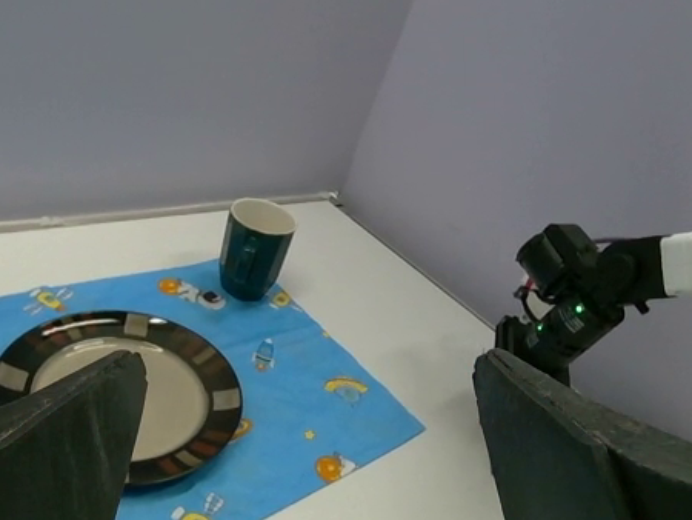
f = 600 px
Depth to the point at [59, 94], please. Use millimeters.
706 mm
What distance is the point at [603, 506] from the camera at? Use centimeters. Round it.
8 cm
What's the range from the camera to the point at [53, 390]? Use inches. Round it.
4 in
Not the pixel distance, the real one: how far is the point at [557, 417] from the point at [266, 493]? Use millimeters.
480 mm
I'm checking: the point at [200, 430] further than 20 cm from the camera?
Yep
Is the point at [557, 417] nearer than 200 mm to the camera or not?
Yep
